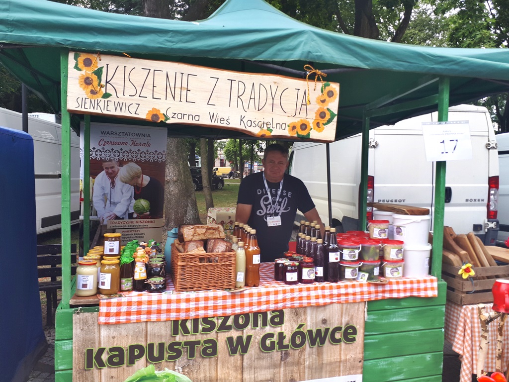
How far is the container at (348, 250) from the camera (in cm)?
236.2
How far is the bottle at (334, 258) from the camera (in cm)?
212.5
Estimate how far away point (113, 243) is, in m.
2.014
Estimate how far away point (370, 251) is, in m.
2.221
